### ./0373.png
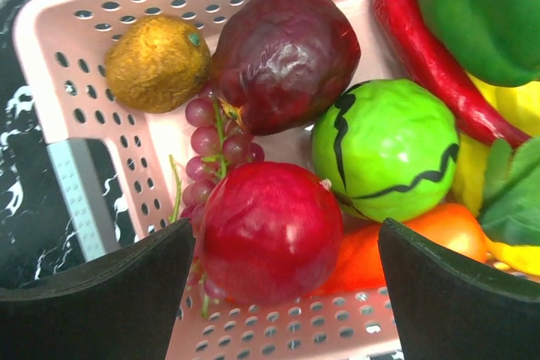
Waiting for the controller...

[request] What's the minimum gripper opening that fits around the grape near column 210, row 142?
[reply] Close to 1.7 cm.
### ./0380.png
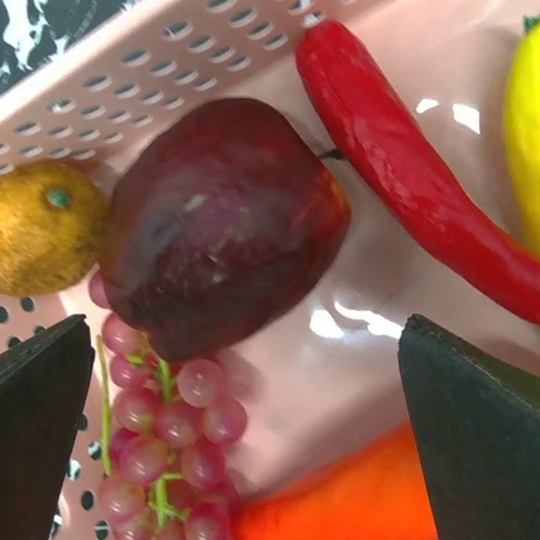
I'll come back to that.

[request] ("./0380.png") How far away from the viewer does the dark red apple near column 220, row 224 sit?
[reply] About 15.5 cm from the camera.
